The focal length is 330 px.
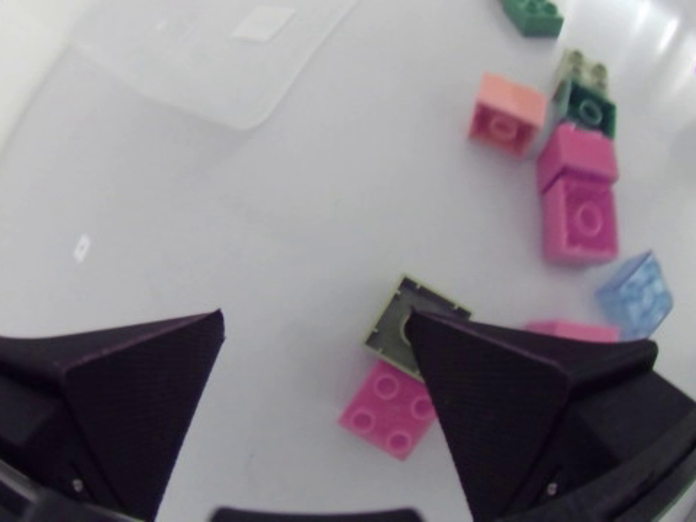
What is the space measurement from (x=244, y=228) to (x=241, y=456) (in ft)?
0.363

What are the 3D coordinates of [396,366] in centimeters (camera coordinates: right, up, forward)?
(1.8, -3.8, 11.5)

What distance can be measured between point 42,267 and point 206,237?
168 mm

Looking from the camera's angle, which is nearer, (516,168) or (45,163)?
(516,168)

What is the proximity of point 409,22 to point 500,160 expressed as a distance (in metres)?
0.107

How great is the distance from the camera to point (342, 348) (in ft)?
0.440

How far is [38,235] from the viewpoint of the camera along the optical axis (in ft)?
0.598

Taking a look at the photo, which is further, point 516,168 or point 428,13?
point 428,13

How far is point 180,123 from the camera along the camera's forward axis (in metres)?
0.172

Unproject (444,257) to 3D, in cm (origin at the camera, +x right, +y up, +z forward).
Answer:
(4.1, 0.1, 13.5)

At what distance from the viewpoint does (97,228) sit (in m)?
0.169

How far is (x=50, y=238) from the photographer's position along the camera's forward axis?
0.584 ft

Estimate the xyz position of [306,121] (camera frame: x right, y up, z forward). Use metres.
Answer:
(-0.020, 0.072, 0.158)

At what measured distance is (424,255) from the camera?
0.448 feet

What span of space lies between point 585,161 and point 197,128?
0.201 meters

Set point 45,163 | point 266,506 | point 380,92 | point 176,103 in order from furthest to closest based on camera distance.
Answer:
1. point 45,163
2. point 176,103
3. point 380,92
4. point 266,506

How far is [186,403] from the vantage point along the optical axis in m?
0.076

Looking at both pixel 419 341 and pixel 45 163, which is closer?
pixel 419 341

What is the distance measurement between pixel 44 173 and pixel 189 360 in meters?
0.283

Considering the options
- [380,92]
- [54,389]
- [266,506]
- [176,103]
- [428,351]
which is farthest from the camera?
[176,103]

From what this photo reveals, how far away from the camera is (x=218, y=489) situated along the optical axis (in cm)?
12.7

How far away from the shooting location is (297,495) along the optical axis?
4.83 inches
